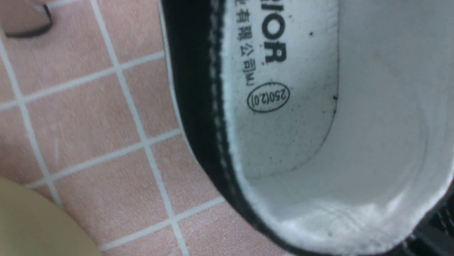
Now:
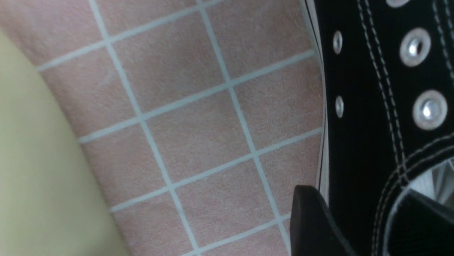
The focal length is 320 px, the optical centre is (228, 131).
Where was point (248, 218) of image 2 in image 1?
out of view
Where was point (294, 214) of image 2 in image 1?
on the gripper
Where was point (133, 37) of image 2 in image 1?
[201, 212]
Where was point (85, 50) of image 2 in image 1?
[154, 226]
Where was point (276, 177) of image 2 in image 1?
out of view
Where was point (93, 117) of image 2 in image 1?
out of view
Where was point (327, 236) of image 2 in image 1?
on the gripper
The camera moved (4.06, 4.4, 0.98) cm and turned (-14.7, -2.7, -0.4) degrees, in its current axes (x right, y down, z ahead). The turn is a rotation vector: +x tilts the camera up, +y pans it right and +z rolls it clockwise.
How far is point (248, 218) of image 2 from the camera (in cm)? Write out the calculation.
Match in image 1: out of view, so can't triangulate
Estimated depth ≈ 17.3 cm
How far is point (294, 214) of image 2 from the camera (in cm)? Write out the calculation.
Match in image 1: it moves with the camera, so can't triangulate
Estimated depth ≈ 10.9 cm
